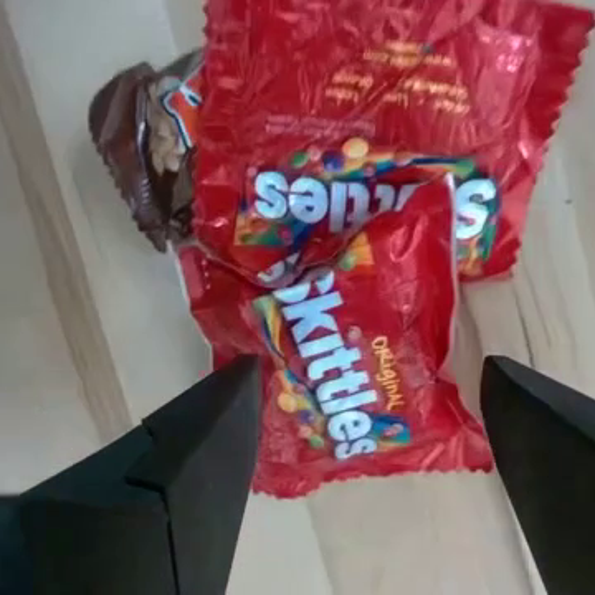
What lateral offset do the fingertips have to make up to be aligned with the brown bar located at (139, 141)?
5.7 cm to the left

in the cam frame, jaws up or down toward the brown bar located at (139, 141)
Up

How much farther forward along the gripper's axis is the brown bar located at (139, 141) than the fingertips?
3.6 cm

